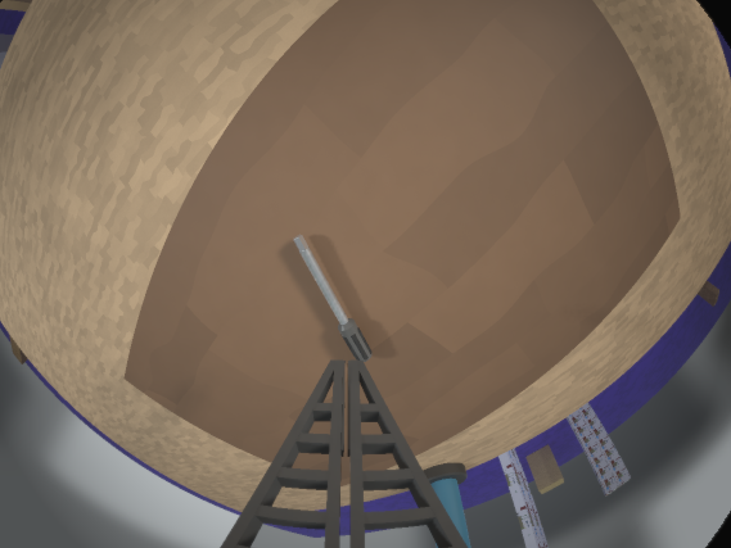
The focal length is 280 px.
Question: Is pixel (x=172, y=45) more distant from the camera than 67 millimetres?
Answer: Yes

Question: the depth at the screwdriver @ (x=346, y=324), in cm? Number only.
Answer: 20.9

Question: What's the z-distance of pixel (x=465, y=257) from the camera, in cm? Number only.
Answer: 20.1

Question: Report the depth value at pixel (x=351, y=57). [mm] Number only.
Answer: 136

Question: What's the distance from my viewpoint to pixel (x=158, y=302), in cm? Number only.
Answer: 20.7

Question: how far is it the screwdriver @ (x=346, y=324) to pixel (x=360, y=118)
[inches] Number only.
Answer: 5.8

